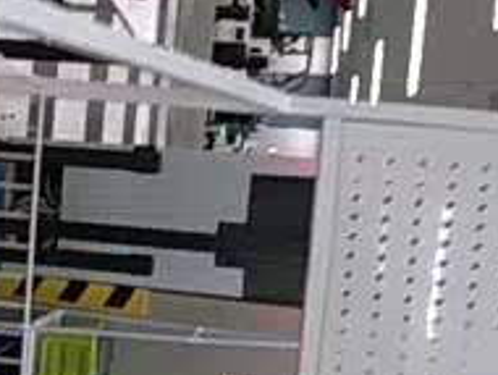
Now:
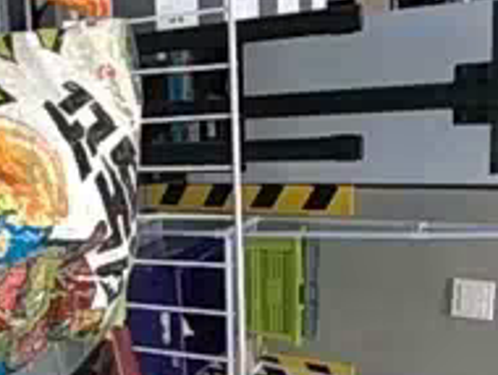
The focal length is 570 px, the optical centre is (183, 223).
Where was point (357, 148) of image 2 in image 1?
[148, 265]
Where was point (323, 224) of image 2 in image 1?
[119, 323]
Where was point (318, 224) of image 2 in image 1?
[114, 322]
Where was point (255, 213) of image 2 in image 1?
[60, 307]
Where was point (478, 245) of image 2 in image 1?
[243, 348]
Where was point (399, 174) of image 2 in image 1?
[187, 283]
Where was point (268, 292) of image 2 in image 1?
out of view
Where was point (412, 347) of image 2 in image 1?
out of view
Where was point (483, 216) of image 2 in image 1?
[248, 324]
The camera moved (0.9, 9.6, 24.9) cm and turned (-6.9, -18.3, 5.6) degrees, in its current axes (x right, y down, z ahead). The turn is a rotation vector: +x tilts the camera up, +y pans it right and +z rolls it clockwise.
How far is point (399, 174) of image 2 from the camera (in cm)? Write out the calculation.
In image 1: (187, 283)
Lens distortion: small
Without the rotation = (187, 283) rotated by (6.9, 18.3, -5.6) degrees = (378, 205)
Disparity in y = 205 - 174 = 31 px
Pixels from centre = 205 - 223 = -18 px
Depth = (focal length * move down - pixels from centre * move ahead) / disparity = (570 * 9.6 - (-18) * 24.9) / 31 = (5472 - (-448.2)) / 31 = 5920.2 / 31 = 191.0 cm
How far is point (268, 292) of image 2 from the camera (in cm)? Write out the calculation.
In image 1: out of view, so can't triangulate
Depth by eye ~ 176.2 cm
